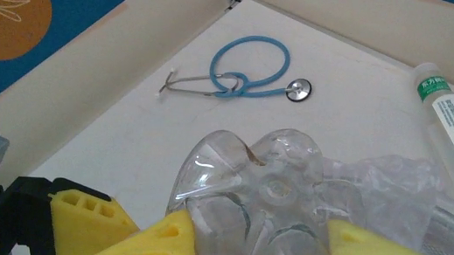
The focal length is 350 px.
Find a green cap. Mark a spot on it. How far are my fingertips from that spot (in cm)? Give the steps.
Where the fingertips would meet: pixel (264, 238), depth ≈ 9.4 cm
Green cap: pixel (433, 86), depth ≈ 48.1 cm
Ahead = object depth − fingertip depth = 48.1 − 9.4 = 38.7 cm
Right of the fingertips ≈ 24.3 cm
Down from the fingertips ≈ -7.4 cm
Straight-line distance = √(ahead² + right² + down²) = √(38.7² + 24.3² + (-7.4)²) = 46.3 cm
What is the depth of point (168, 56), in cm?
81.9
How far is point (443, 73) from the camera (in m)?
0.553
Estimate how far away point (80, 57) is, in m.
0.688
